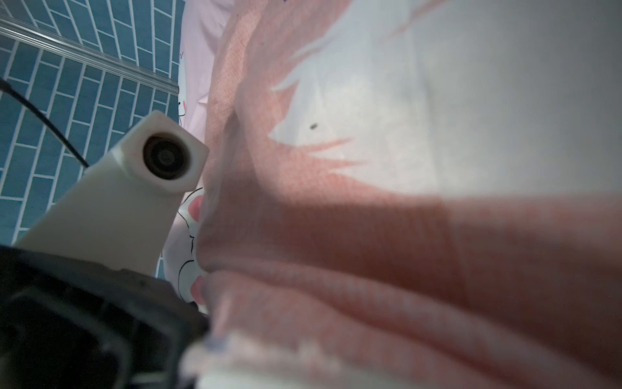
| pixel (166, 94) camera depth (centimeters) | 74.8 |
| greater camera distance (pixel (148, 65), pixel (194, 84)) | pixel (148, 65) |
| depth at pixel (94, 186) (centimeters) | 8.9 |
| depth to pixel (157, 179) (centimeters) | 9.9 |
